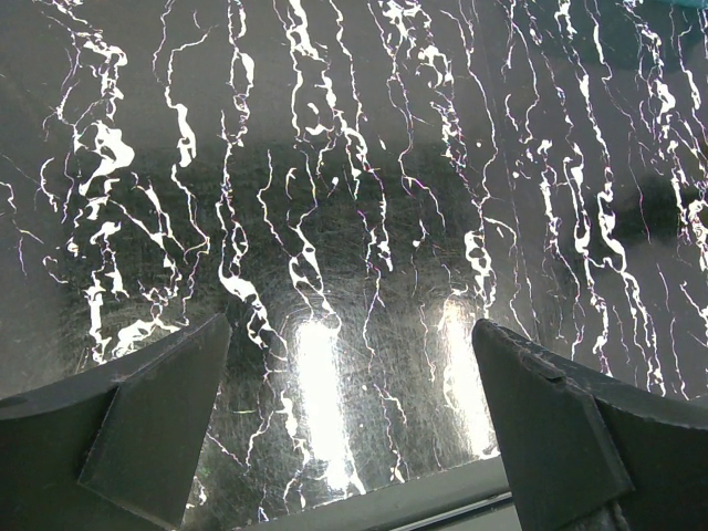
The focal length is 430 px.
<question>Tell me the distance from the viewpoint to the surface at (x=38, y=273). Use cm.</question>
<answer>29.5</answer>
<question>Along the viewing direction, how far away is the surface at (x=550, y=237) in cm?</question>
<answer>43.2</answer>
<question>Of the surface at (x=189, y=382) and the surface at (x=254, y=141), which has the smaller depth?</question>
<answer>surface at (x=189, y=382)</answer>
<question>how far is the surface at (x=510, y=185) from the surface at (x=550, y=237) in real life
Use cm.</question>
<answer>6.6</answer>
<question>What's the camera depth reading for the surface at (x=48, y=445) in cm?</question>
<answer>6.2</answer>
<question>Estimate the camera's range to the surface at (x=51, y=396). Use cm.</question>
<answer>7.4</answer>
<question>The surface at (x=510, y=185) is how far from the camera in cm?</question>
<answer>42.7</answer>
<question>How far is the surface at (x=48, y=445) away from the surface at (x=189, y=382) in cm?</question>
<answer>5.3</answer>
